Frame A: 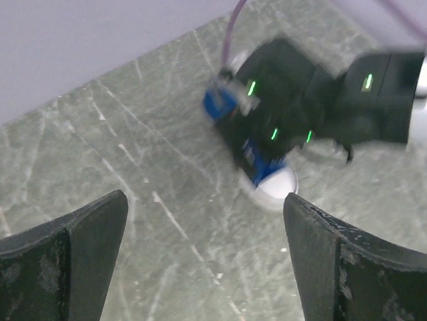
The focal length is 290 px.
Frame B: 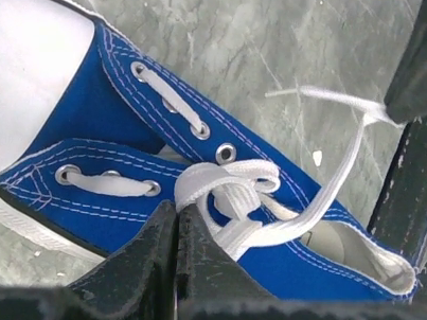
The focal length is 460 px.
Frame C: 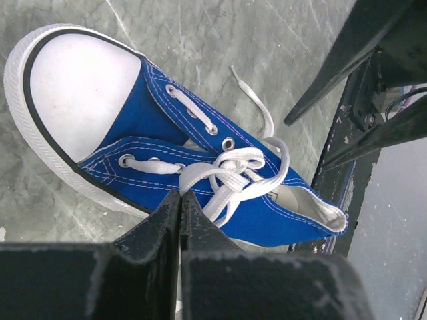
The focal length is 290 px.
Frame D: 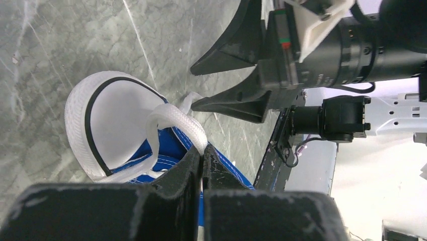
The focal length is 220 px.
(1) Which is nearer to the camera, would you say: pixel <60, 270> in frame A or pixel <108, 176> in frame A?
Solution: pixel <60, 270> in frame A
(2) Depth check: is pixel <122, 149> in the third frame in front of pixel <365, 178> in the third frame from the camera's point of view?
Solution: Yes.
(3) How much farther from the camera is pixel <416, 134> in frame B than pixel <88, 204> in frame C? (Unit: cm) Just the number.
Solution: 18.6
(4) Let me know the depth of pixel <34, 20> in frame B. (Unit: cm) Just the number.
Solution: 15.8
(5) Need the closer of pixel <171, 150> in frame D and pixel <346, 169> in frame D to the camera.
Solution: pixel <171, 150> in frame D
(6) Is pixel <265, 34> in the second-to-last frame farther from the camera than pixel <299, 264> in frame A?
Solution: Yes.
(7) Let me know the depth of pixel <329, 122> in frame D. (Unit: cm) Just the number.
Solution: 41.8
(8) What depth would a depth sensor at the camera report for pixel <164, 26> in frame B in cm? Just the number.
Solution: 23.4
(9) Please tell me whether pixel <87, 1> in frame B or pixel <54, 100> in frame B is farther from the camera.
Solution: pixel <87, 1> in frame B
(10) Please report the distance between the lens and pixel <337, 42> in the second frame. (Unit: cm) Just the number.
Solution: 31.2
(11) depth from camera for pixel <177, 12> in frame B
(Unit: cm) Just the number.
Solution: 23.8
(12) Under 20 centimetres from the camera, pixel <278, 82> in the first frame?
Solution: No.
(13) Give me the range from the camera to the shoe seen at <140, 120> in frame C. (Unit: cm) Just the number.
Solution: 15.9
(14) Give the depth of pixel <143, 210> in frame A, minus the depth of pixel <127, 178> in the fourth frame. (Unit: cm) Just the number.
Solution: 31.8
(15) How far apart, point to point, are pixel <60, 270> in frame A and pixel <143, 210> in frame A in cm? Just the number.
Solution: 40.7
